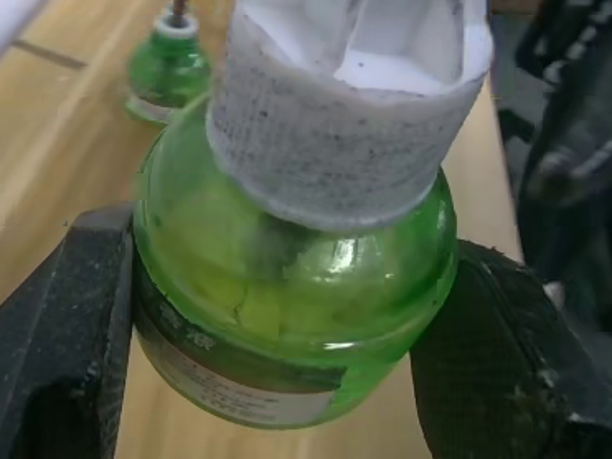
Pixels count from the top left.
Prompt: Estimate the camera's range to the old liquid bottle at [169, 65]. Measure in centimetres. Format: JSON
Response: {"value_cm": 32.0}

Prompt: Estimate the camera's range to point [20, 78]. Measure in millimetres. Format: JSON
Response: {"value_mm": 353}

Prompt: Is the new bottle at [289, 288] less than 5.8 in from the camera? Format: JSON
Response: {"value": true}

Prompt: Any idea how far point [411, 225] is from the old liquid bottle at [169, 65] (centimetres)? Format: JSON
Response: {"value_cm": 27.3}

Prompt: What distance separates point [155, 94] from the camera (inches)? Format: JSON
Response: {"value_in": 12.9}

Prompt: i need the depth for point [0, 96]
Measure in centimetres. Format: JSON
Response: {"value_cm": 33.9}

